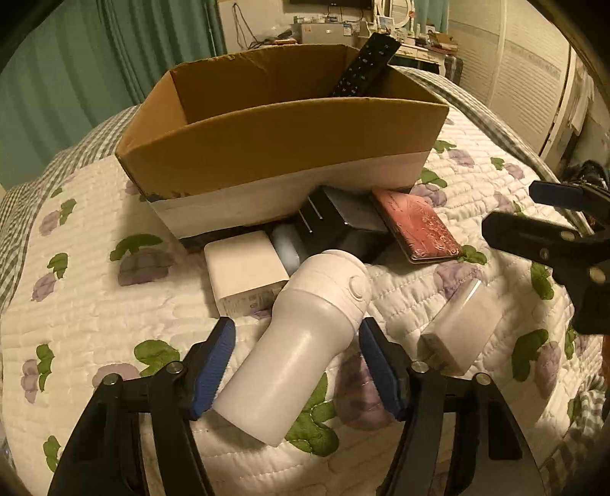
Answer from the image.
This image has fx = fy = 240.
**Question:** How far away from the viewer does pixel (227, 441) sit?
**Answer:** about 8.3 cm

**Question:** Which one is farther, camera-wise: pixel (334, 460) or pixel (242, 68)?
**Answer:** pixel (242, 68)

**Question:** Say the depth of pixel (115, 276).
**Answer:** about 15.1 cm

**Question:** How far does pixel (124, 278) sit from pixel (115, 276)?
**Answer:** about 1.1 cm

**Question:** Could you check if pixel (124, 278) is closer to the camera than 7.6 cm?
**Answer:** no

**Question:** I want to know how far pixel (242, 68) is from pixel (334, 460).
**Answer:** about 34.5 cm

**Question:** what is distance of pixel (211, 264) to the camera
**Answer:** about 14.8 cm

